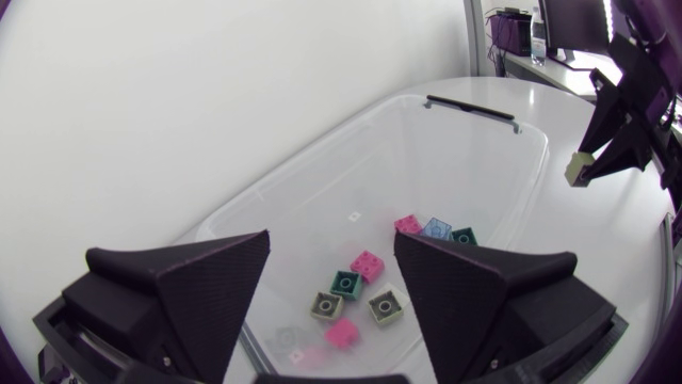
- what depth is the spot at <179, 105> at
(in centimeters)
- 38.8 cm.
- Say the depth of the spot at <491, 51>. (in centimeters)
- 105.1 cm.
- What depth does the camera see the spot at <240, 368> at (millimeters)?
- 219 mm.
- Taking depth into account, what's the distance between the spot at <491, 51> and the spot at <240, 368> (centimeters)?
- 165.6 cm.
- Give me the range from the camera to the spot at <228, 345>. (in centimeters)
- 6.6 cm.
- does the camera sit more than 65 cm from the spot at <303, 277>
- No.
